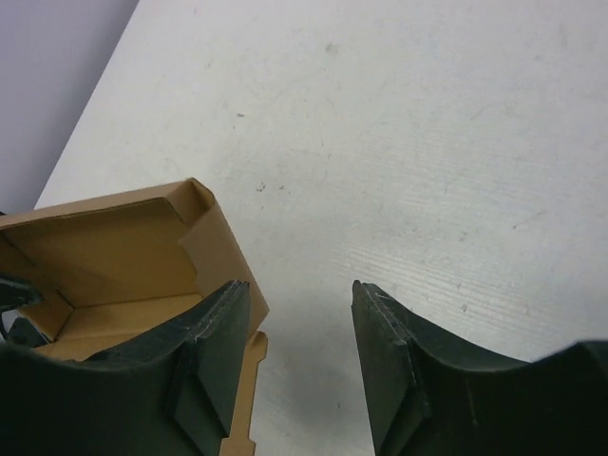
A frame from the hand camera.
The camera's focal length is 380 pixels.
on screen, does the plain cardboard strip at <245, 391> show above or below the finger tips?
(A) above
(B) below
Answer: B
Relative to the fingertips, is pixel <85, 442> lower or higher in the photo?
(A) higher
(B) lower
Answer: B
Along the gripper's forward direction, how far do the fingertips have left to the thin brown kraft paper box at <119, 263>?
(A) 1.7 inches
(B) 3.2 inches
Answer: A
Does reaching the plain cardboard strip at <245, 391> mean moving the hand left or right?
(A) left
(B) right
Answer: A
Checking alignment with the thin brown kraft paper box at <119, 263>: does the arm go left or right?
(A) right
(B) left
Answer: B
